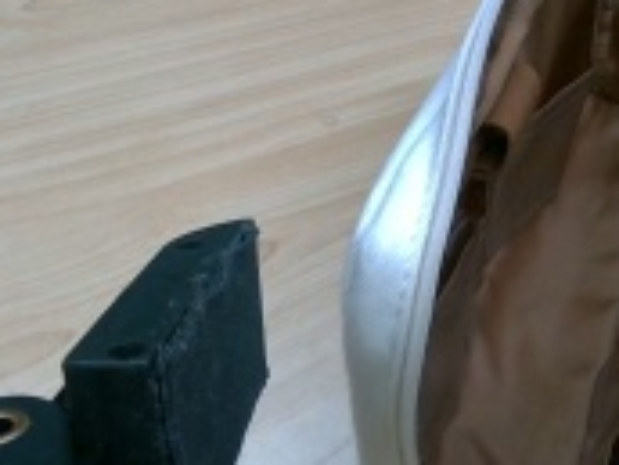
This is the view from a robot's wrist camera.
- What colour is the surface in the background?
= It is a light beige wood colour.
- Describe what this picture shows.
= An open pouch with a shiny pale outside and a brown lining is on a light wood-grain surface, with a dark gripper finger at the lower left.
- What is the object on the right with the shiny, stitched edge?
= An open pouch or bag
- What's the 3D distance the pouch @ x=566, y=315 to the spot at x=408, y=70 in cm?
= 13.9
